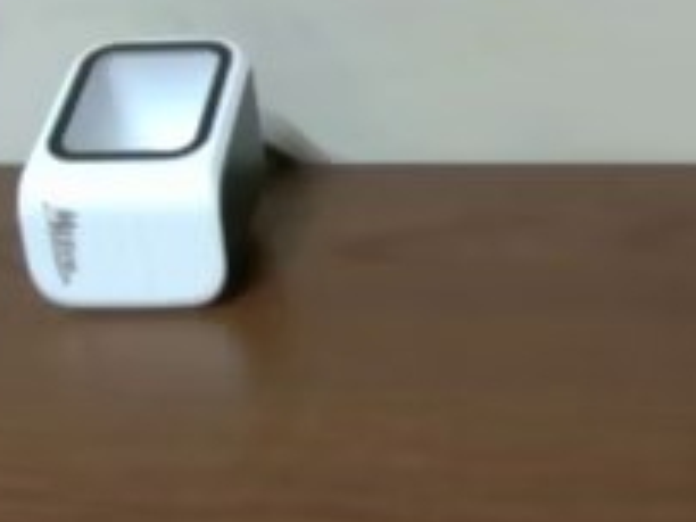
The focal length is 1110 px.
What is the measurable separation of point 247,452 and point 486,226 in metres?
0.20

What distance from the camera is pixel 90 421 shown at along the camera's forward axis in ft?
1.45

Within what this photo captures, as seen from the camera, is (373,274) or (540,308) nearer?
(540,308)

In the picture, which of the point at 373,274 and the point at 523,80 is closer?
the point at 373,274

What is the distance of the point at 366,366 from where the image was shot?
0.45 metres

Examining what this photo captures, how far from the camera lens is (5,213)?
63.0 centimetres

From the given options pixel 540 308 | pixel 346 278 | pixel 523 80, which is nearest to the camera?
pixel 540 308

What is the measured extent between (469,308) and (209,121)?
0.14 metres

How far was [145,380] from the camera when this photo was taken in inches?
18.29

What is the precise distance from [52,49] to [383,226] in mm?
221

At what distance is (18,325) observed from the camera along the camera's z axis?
1.691 ft

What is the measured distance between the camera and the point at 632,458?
14.84 inches

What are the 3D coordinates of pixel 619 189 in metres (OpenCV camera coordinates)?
(0.144, -0.038, 0.575)

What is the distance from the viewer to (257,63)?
2.051ft

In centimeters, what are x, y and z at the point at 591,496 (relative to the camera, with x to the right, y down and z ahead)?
(8.2, 7.9, 36.1)

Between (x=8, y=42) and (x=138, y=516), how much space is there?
14.04 inches

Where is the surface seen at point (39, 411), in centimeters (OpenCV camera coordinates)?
(-11.7, 5.9, 45.4)

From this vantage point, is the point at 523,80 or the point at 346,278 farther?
the point at 523,80

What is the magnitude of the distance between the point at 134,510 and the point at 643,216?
289 millimetres

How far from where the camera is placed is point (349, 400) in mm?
431

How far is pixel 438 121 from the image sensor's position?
24.23 inches

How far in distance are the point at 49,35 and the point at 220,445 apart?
0.32 metres

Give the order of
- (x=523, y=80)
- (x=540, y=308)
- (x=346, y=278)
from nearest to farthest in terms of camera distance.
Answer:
(x=540, y=308) < (x=346, y=278) < (x=523, y=80)
